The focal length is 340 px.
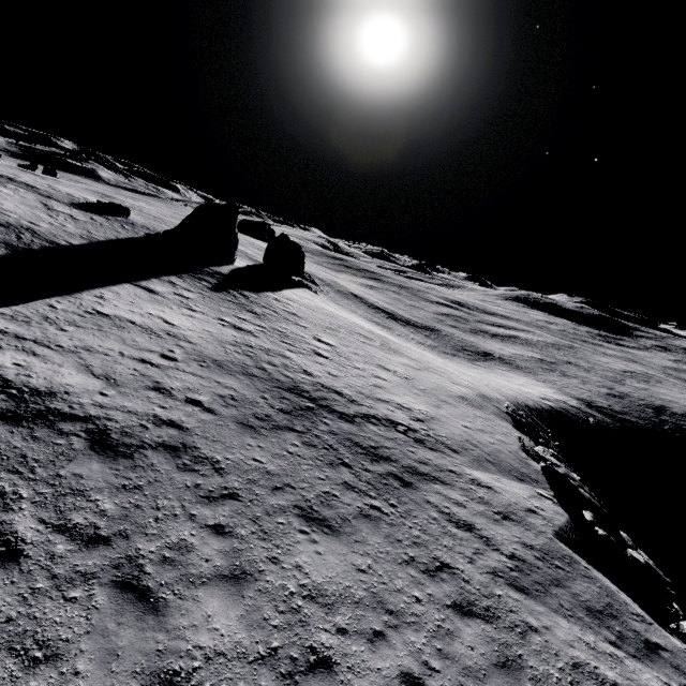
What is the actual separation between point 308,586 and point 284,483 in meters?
2.95

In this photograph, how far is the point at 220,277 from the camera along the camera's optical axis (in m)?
30.7

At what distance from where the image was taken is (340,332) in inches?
1112

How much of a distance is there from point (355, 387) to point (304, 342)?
18.2ft

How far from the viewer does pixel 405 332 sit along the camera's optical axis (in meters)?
68.4

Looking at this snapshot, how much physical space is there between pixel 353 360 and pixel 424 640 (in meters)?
15.9

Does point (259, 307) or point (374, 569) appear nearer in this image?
point (374, 569)

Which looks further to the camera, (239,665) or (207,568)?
(207,568)

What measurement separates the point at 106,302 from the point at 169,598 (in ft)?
51.4

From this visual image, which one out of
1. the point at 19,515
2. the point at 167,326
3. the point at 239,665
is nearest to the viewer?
the point at 239,665

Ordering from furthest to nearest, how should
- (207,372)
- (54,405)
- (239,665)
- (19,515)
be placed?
1. (207,372)
2. (54,405)
3. (19,515)
4. (239,665)

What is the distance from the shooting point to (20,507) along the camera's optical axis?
6.79 metres

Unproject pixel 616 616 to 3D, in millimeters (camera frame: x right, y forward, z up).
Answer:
(7529, 9430, -7529)

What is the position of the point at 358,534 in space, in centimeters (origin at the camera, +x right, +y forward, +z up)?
(41, 905, -505)

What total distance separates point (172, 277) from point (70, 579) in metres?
23.0

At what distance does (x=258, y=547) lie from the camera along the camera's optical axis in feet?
25.6

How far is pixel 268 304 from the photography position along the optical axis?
2825cm

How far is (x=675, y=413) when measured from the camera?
65750 millimetres

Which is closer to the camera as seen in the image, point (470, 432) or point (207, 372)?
point (207, 372)

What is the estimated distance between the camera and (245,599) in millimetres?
6676

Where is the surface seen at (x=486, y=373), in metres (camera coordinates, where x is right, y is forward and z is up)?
(24.12, 57.81, -5.15)

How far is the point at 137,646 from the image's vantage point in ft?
17.9

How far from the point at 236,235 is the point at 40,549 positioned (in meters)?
36.4
